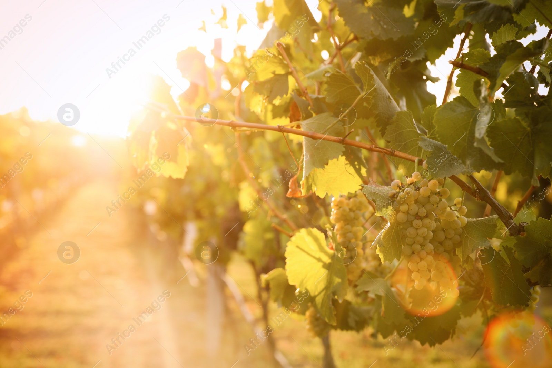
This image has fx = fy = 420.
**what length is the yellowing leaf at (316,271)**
About 14.7 cm.

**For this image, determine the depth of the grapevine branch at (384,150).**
About 50.1 cm.

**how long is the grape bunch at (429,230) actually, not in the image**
About 14.6 cm.

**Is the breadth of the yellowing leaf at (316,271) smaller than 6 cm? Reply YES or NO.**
NO.

